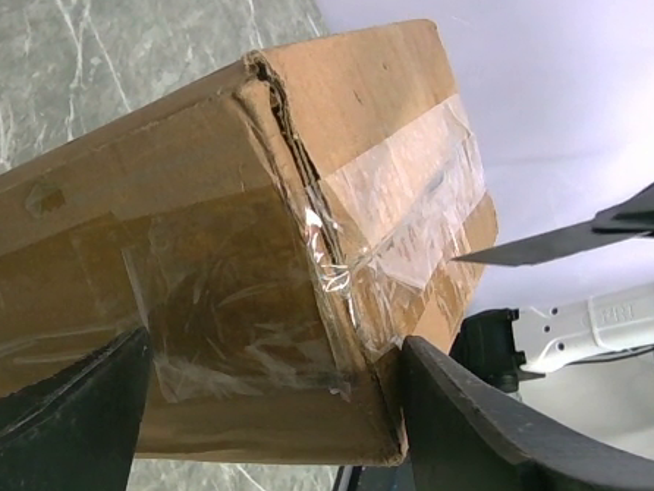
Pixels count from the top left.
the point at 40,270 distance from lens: 6 in
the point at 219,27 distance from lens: 20 in
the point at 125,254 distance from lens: 5 in
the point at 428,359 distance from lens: 5 in
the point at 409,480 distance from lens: 25 in
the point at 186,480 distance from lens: 14 in
